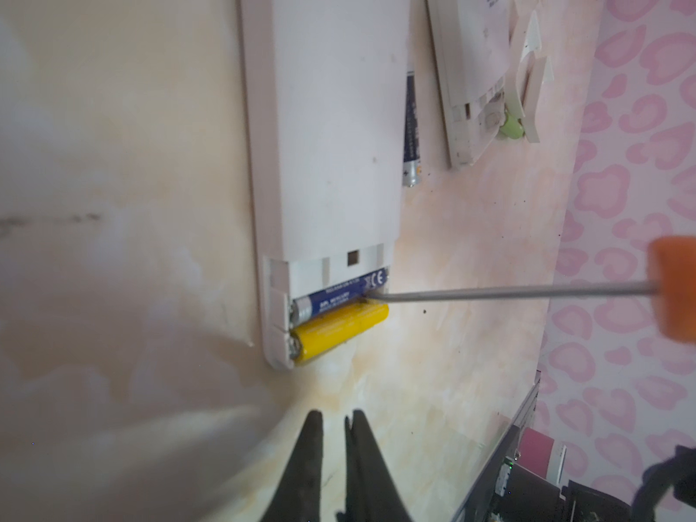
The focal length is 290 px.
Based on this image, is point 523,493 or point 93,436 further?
point 523,493

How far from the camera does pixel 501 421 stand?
387 mm

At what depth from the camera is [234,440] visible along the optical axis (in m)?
0.085

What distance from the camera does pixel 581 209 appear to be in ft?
1.939

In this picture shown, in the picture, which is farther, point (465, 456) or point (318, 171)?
point (465, 456)

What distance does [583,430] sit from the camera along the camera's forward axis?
1.963 feet

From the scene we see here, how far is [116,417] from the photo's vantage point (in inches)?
2.42

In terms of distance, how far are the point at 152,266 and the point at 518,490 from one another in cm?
45.6

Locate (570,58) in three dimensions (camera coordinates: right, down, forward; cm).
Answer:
(27.4, -23.3, 37.3)

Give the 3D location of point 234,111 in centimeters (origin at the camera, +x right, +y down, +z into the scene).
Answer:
(-2.8, -3.4, 7.0)

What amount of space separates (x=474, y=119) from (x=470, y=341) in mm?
163

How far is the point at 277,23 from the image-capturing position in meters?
0.064

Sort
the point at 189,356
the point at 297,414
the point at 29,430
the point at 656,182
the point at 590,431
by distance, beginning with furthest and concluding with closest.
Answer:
the point at 590,431 > the point at 656,182 > the point at 297,414 > the point at 189,356 > the point at 29,430

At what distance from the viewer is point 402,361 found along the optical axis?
15.7 cm

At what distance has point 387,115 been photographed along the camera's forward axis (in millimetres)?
91

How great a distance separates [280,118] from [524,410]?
2.073 ft

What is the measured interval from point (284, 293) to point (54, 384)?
0.048 metres
